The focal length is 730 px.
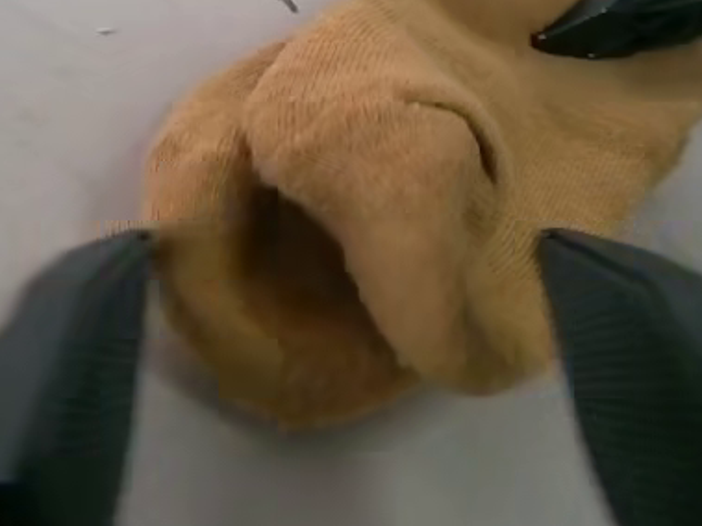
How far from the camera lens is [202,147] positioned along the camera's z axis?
112 millimetres

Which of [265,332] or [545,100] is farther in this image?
[545,100]

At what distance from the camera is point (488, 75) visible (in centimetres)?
16.7

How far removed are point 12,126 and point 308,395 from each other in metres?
0.066

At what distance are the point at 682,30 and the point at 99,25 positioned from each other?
15.3 cm

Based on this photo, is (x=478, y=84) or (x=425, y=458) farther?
(x=478, y=84)

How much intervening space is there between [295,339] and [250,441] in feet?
0.052

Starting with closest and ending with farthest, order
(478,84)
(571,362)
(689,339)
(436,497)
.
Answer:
(689,339), (571,362), (436,497), (478,84)

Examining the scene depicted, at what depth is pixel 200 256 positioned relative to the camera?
107 millimetres

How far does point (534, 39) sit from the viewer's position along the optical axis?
198 mm

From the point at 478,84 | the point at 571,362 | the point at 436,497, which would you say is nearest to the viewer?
the point at 571,362

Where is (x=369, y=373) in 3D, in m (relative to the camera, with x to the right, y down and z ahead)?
(0.002, 0.016, 0.113)

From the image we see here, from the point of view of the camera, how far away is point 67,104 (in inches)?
4.96

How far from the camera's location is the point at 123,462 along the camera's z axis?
0.084m

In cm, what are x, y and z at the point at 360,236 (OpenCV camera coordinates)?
(0.1, -0.4, 10.5)

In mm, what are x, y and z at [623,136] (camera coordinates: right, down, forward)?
(67, -32, 187)

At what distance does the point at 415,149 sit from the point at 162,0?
0.085 m

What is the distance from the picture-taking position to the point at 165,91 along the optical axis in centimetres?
14.1

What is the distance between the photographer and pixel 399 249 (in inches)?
4.10

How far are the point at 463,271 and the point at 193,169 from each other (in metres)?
0.043

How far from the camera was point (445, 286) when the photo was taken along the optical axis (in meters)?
0.107

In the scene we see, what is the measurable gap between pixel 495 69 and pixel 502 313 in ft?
0.253

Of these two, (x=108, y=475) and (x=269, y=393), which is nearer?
(x=108, y=475)
